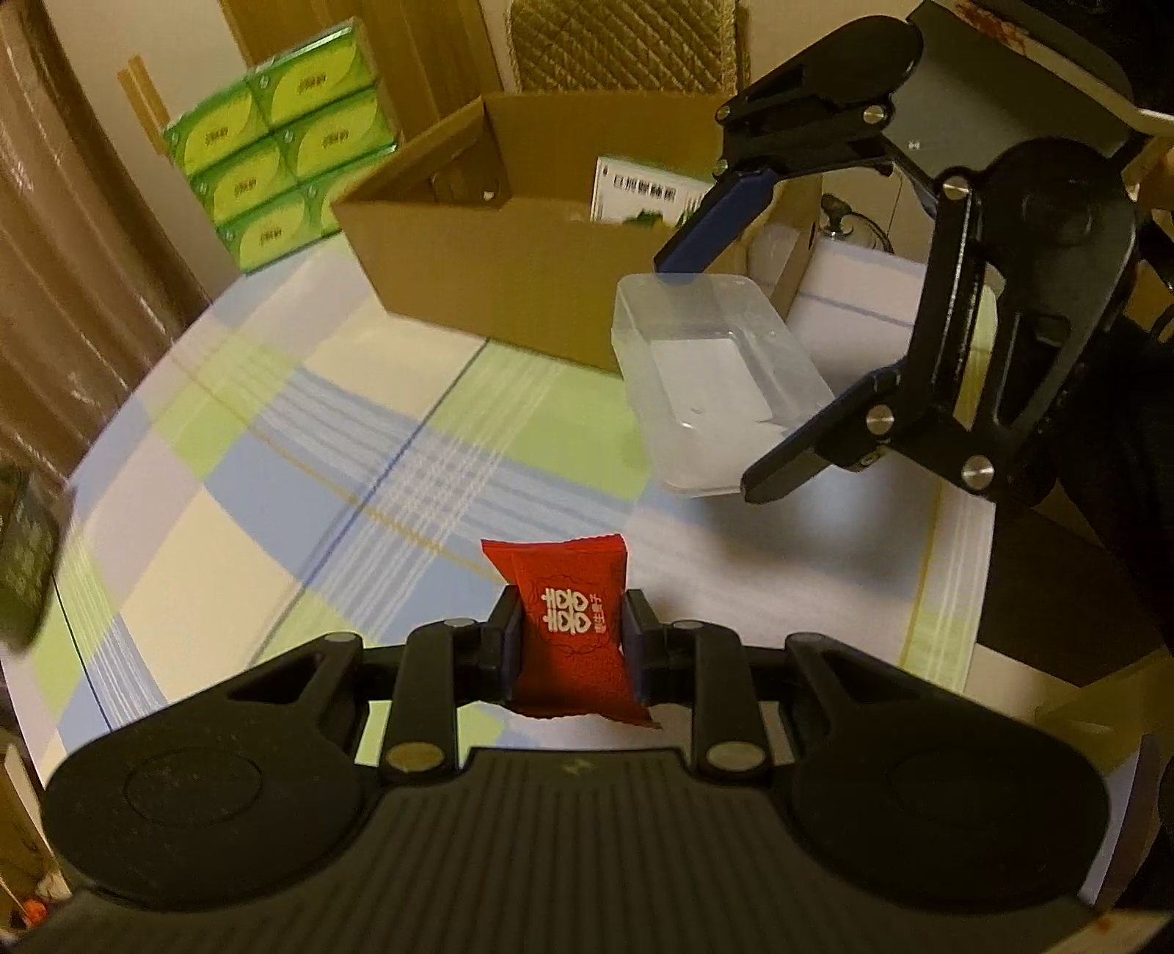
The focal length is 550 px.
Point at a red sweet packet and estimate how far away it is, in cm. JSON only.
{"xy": [569, 588], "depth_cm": 14.3}
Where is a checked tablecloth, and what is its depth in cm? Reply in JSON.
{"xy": [294, 478], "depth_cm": 37.0}
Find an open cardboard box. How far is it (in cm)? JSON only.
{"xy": [514, 294], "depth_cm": 34.6}
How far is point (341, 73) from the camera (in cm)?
43.2
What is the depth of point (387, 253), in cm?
37.8
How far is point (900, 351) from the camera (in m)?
0.334
